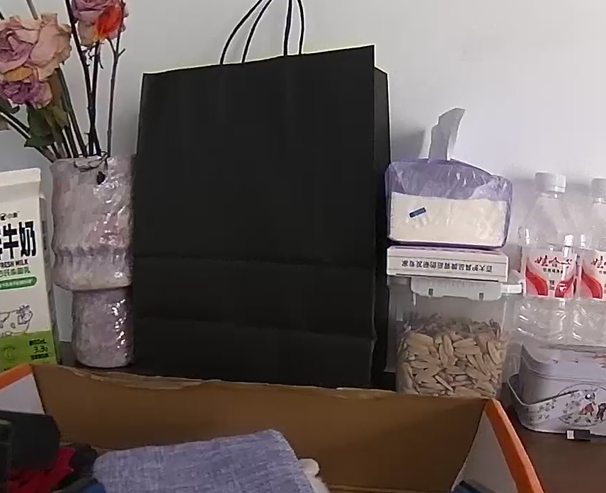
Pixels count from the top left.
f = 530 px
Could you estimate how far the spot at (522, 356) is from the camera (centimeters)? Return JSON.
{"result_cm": 44.7}
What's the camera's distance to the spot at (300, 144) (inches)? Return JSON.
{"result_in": 19.0}
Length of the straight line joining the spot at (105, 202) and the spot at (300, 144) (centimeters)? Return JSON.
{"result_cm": 22.0}
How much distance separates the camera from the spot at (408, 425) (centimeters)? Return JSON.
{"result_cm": 30.4}
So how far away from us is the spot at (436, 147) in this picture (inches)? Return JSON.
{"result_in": 18.8}
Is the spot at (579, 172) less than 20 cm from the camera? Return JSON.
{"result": false}
